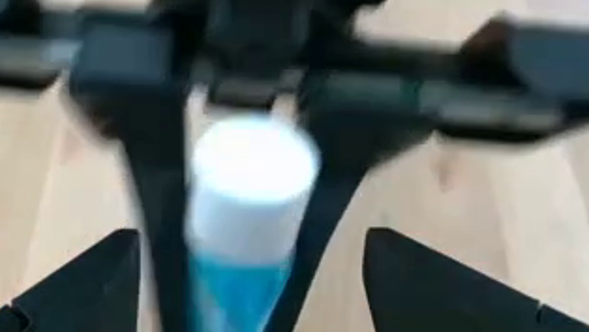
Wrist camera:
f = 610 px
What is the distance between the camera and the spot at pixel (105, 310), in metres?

0.078 metres.

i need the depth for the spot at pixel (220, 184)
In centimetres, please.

10.6 centimetres.

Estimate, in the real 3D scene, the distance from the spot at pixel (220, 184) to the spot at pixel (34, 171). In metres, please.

0.226 metres.

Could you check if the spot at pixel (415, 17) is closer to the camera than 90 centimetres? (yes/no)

Yes.

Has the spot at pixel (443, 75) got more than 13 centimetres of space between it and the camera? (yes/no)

Yes.

